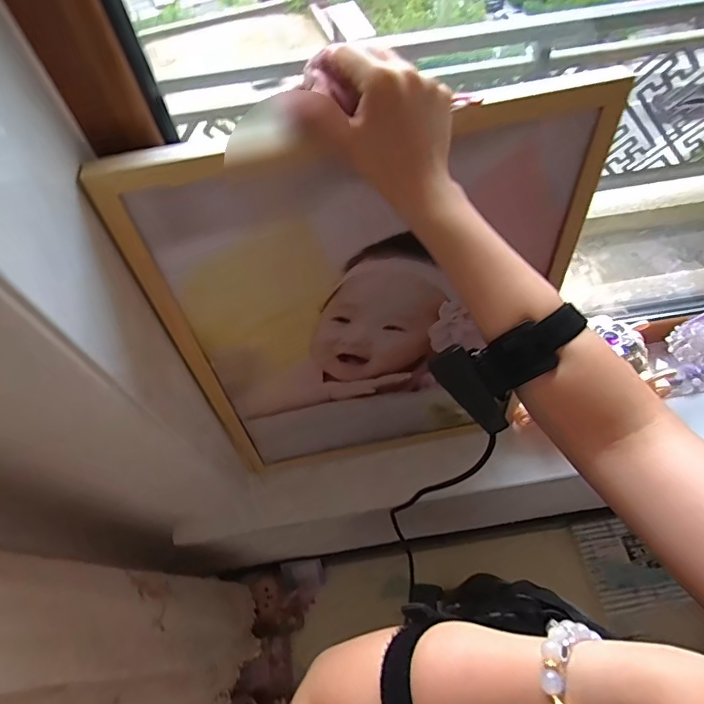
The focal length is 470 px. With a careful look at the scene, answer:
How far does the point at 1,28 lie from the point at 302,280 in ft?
0.943

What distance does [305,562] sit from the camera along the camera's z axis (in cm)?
127.0

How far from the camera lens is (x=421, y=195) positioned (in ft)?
1.095

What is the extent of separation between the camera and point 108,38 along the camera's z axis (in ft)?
1.054

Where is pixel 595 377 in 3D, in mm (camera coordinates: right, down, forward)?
(153, 16, 297)

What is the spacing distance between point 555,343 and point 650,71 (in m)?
1.675

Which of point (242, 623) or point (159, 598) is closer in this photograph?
point (159, 598)

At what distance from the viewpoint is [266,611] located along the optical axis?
1.216m

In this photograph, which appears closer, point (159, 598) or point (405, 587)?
point (159, 598)

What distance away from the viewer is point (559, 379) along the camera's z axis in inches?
12.06

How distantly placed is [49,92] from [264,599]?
4.017ft

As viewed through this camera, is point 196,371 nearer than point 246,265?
No

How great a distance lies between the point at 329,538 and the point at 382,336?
2.850 feet

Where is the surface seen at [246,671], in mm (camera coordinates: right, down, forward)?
(-243, 733, 1079)

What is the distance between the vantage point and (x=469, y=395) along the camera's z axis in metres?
0.350

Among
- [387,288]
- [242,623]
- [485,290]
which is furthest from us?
[242,623]

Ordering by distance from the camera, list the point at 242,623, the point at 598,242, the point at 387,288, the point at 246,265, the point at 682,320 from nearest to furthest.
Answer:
the point at 246,265, the point at 387,288, the point at 682,320, the point at 242,623, the point at 598,242

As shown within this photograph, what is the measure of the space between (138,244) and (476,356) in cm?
29.7

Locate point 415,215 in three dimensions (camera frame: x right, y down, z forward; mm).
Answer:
(46, -99, 342)

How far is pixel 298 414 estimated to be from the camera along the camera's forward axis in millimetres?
731

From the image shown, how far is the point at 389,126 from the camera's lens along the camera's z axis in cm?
31.3

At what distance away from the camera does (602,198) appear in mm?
2044

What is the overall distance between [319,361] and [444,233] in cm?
29.7
